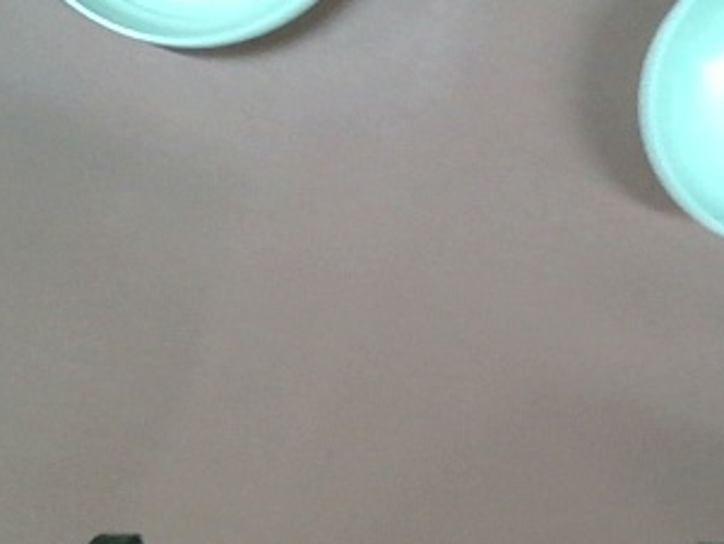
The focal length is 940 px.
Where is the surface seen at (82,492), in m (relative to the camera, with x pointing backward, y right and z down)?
(-0.551, -0.155, 0.123)

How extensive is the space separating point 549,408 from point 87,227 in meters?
0.27

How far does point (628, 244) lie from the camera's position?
47.0 centimetres

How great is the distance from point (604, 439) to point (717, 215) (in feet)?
0.45

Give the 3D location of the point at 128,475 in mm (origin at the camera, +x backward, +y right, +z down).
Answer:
(-543, -128, 113)

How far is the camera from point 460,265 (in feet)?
1.60

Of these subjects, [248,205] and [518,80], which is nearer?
[518,80]

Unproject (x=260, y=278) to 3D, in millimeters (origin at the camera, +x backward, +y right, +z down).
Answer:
(-511, -53, 3)

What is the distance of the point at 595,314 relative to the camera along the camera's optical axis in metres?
0.48

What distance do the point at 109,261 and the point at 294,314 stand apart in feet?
0.35

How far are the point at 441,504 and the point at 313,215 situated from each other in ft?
0.56

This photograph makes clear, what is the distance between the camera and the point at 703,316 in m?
0.47

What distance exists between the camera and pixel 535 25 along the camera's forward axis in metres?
0.46

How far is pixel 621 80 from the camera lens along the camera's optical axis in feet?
1.50

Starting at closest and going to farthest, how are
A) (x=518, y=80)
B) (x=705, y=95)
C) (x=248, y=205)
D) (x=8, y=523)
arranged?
1. (x=705, y=95)
2. (x=518, y=80)
3. (x=248, y=205)
4. (x=8, y=523)

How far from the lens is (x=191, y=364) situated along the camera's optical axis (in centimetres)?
52.6

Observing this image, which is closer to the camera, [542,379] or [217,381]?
[542,379]

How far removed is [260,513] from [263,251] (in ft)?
0.48

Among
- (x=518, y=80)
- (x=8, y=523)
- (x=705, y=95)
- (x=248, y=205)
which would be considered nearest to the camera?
(x=705, y=95)

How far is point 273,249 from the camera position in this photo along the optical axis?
0.51 metres

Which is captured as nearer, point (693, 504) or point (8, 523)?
point (693, 504)

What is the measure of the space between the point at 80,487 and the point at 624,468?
0.30m

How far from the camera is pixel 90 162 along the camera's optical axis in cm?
52.0
